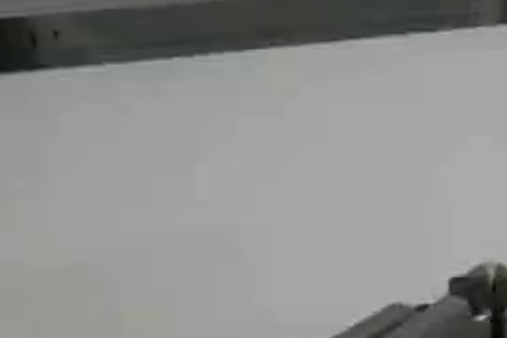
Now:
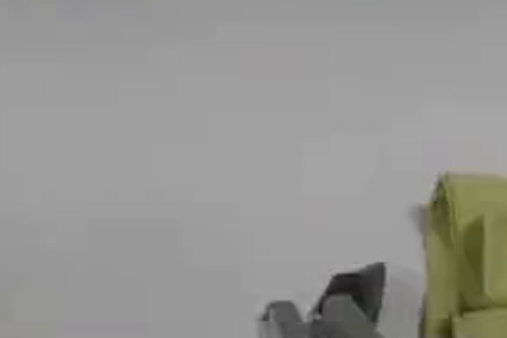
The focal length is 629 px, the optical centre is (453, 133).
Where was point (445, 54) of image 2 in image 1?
[493, 182]
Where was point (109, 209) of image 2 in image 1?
out of view
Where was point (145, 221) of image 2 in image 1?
out of view
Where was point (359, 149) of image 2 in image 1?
out of view
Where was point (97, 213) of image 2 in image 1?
out of view
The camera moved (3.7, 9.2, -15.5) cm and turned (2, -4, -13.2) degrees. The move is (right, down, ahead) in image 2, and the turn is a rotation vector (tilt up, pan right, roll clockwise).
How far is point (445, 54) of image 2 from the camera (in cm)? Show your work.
Same point in image 1: (493, 182)
Lens distortion: small
Corrected for the turn = (493, 182) rotated by (-2, 4, 13.2) degrees = (522, 217)
Shift in y = 217 - 54 = 163 px
Pixels from centre = 217 - 133 = 84 px
Depth = (focal length * move down - pixels from centre * move ahead) / shift = (629 * 9.2 - 84 * (-15.5)) / 163 = (5786.8 - (-1302)) / 163 = 7088.8 / 163 = 43.5 cm
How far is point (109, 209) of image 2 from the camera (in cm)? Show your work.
Same point in image 1: out of view, so can't triangulate
Depth: about 23.7 cm
